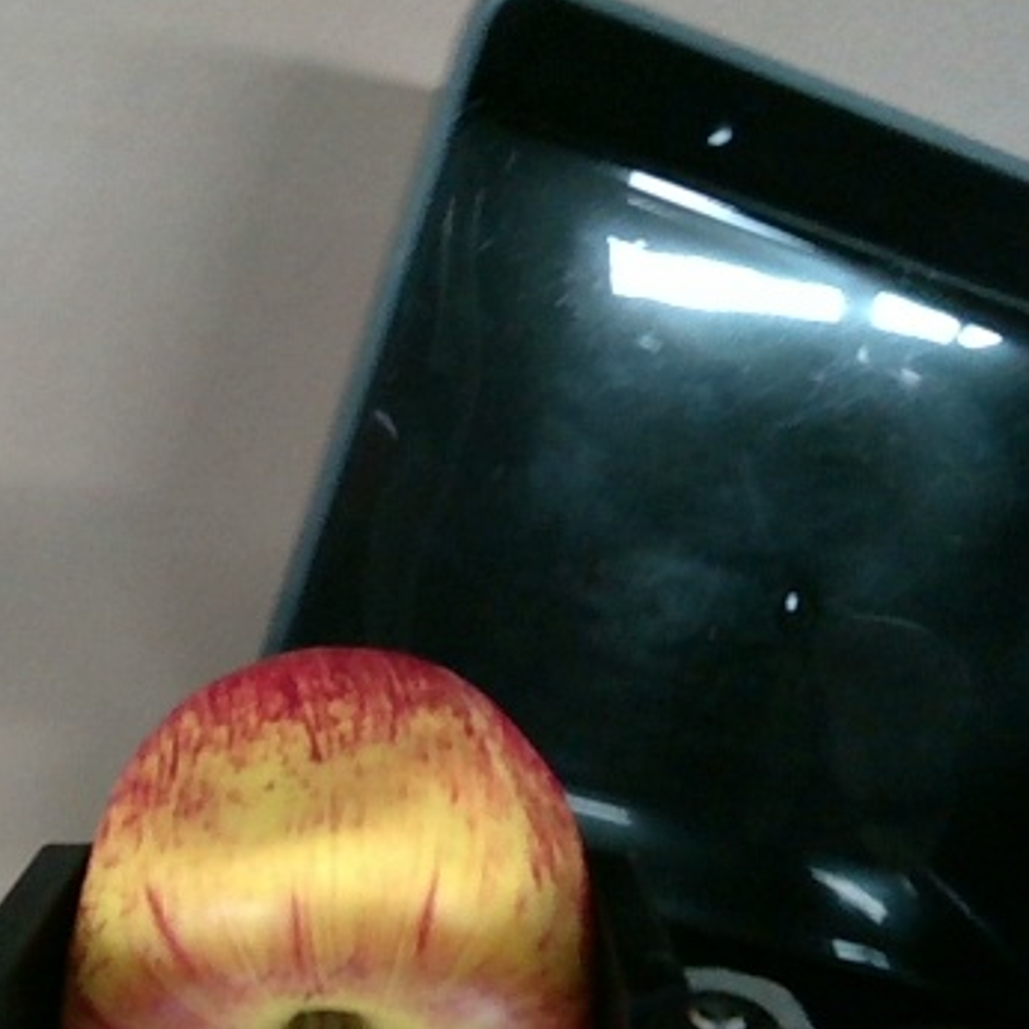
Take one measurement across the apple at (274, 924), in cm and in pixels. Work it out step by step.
Actual size ≈ 5.9 cm
Edges: (75, 924), (593, 924)
Size in pixels = 593 - 75 = 518 px
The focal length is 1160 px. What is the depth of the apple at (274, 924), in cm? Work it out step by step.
Distance = focal length * actual size / size in pixels = 1160 * 5.9 / 518 = 13.2 cm
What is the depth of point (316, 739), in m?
0.14
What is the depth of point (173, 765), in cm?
14.1
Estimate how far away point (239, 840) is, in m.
0.13
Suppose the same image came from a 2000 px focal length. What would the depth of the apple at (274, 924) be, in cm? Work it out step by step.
Distance = focal length * actual size / size in pixels = 2000 * 5.9 / 518 = 22.8 cm
